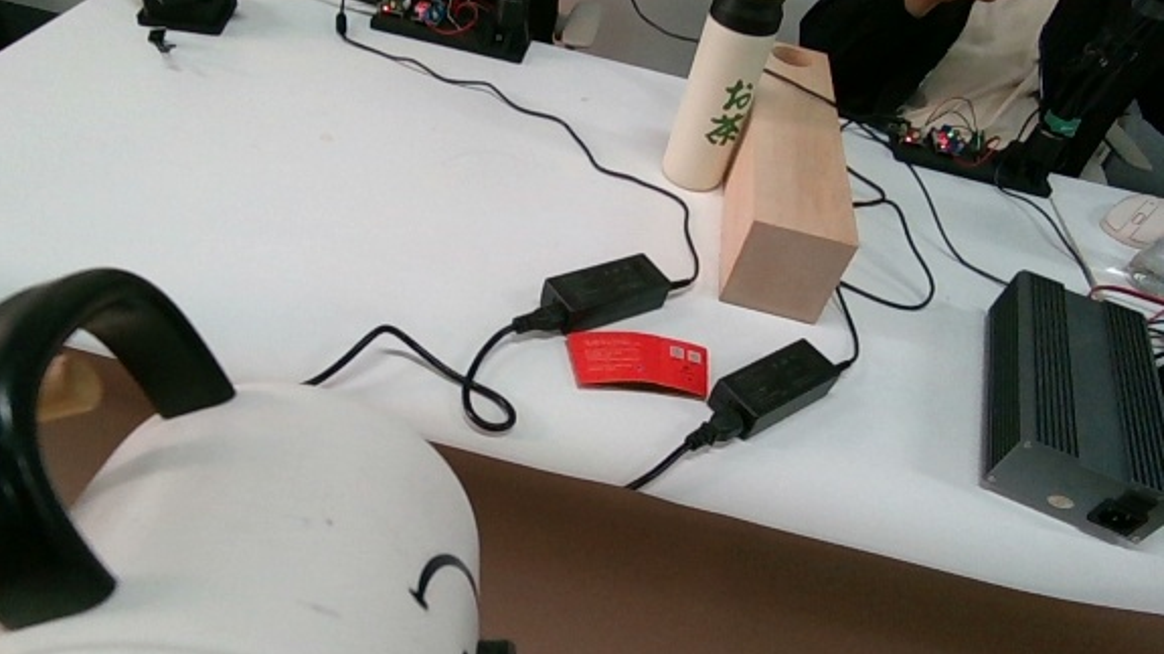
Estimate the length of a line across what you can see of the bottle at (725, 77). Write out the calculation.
Actual size ≈ 6.5 cm
Edge pixels: (693, 67), (755, 88)
Size in the image = sqrt((755 - 693)^2 + (88 - 67)^2) = 65 px
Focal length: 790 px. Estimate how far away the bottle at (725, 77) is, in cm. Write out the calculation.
Depth = focal length * actual size / size in the image = 790 * 6.5 / 65 = 79.0 cm
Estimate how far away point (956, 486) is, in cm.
62.2
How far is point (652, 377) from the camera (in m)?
0.633
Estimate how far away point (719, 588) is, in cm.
51.3
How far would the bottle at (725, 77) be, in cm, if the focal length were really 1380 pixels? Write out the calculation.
Depth = focal length * actual size / size in the image = 1380 * 6.5 / 65 = 138.0 cm
